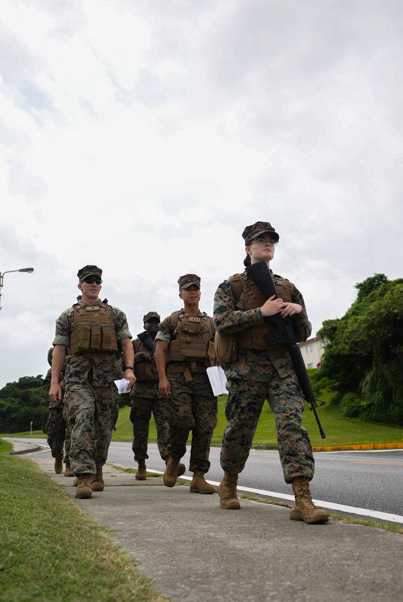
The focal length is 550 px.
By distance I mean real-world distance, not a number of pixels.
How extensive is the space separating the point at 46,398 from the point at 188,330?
14.4ft

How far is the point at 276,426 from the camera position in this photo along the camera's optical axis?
13.1ft

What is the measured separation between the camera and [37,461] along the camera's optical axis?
12828 millimetres

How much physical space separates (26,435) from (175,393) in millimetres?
54854

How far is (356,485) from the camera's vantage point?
264 inches

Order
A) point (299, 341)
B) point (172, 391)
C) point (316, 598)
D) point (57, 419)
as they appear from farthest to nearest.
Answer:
point (57, 419)
point (172, 391)
point (299, 341)
point (316, 598)

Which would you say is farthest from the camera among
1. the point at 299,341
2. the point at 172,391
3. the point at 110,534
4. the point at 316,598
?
the point at 172,391

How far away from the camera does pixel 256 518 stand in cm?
364

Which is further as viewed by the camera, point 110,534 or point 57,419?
point 57,419

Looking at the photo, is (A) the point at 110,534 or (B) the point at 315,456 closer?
(A) the point at 110,534

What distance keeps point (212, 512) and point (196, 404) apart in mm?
2052

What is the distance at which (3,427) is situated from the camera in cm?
7488

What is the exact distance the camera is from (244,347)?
430cm

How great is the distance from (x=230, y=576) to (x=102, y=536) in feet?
3.08

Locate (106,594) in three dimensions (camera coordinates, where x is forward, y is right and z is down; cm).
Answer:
(172, -30, 92)

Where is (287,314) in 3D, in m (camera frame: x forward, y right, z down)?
(4.19, 0.65, 0.10)

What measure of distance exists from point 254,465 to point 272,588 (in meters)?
8.70

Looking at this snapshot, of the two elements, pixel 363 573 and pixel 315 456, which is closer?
pixel 363 573

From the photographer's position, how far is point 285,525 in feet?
11.0

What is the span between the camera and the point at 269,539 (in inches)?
111

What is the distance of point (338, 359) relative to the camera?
3244 cm

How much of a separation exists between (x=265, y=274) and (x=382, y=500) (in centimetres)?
272

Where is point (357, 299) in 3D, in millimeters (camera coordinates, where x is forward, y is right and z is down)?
(39562, 11155, -101)
